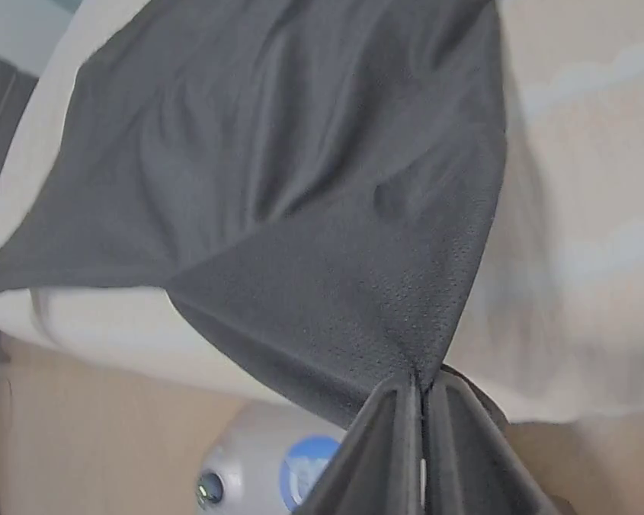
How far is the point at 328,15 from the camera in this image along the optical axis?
0.24 meters

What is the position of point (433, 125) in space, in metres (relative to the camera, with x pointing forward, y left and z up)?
(0.166, -0.049, 0.059)

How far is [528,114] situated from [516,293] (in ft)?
0.26

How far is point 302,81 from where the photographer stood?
23.8cm

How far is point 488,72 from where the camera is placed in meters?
0.16

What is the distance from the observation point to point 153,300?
11.43 inches

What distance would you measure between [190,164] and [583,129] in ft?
0.85

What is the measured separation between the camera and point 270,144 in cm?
23.3

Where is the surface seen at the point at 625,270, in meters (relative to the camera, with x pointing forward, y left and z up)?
(0.119, -0.109, -0.009)

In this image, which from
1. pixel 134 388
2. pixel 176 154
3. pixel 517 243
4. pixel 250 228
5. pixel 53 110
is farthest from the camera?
pixel 134 388

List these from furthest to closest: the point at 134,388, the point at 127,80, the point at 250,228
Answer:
the point at 134,388 → the point at 127,80 → the point at 250,228

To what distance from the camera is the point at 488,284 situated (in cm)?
15.1

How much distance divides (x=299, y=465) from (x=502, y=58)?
39.9 centimetres

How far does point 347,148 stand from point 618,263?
134 mm

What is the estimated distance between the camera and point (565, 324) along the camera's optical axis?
5.21 inches

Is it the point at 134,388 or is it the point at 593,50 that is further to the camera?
the point at 134,388

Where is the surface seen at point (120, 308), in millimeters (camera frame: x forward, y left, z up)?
(320, 164, -45)

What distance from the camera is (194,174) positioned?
0.919 ft

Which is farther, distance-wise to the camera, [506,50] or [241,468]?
[241,468]

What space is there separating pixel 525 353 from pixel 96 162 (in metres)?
0.44

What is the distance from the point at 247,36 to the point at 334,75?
0.402 feet

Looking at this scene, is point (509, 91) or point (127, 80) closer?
point (509, 91)

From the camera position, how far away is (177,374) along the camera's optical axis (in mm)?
291
